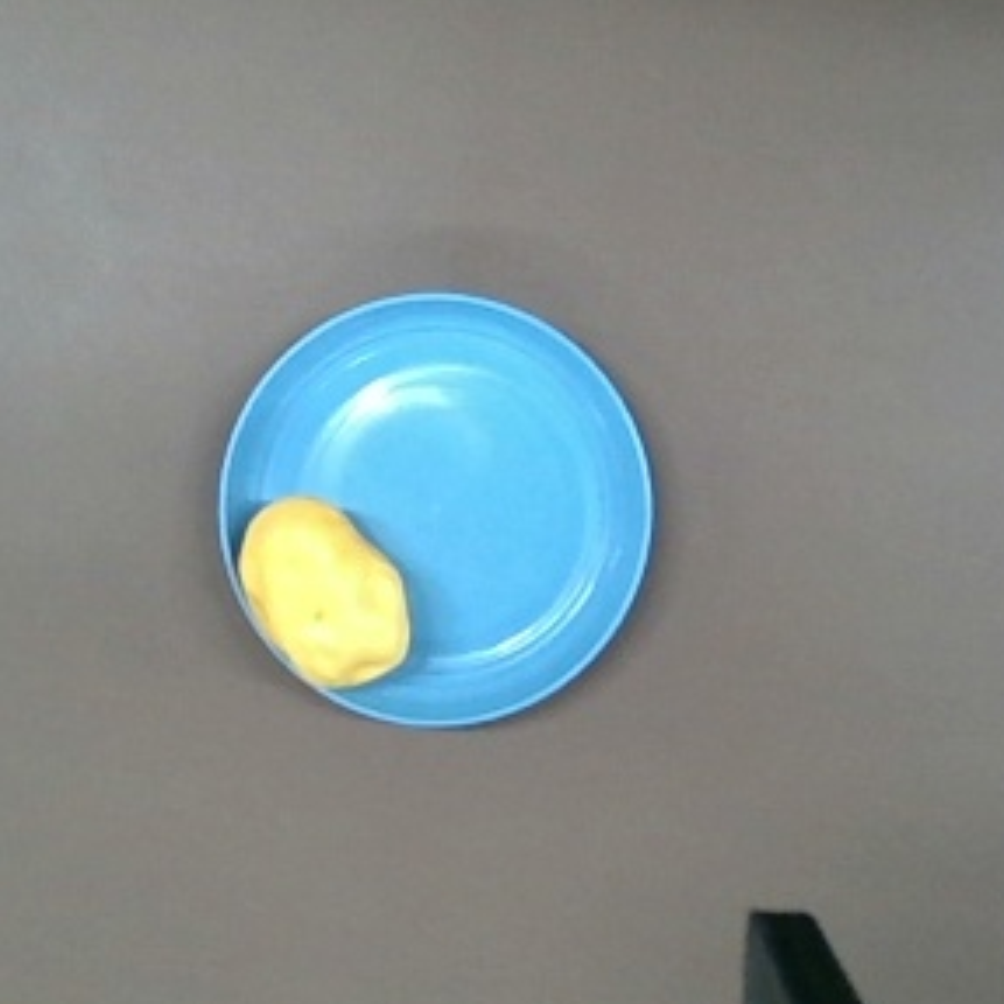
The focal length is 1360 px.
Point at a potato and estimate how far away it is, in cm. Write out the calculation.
Position in the image: (327, 592)
Edges: (253, 520), (393, 671)
Apparent span = sqrt((393 - 253)**2 + (671 - 520)**2) = 206 px
Real span ~ 9.2 cm
Distance from the camera = focal length * real span / apparent span = 1360 * 9.2 / 206 = 60.7 cm
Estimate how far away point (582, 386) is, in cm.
62.5
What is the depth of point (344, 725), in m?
0.651
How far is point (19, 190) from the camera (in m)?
0.661
